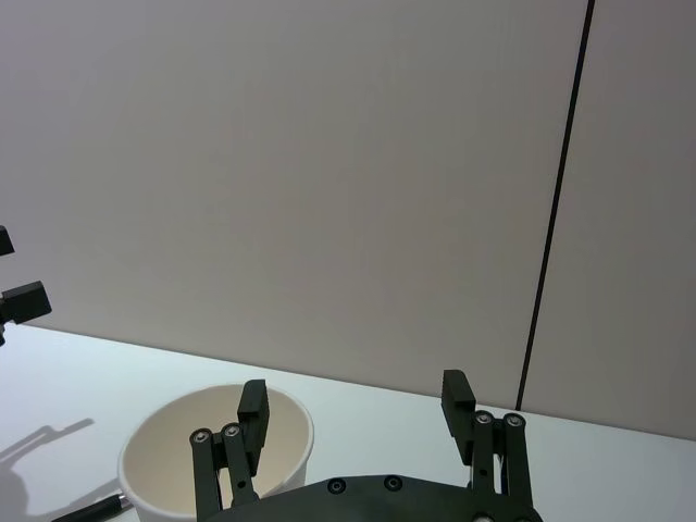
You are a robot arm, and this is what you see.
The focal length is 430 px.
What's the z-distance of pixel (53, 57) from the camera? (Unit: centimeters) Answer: about 40.9 cm
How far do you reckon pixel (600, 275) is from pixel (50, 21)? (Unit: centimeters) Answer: about 53.8 cm
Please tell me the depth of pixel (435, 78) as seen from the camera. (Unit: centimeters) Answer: about 32.7 cm
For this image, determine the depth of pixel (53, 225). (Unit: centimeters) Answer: about 48.5 cm
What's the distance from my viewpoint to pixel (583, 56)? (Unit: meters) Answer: about 0.296 m
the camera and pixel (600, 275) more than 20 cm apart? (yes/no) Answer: yes
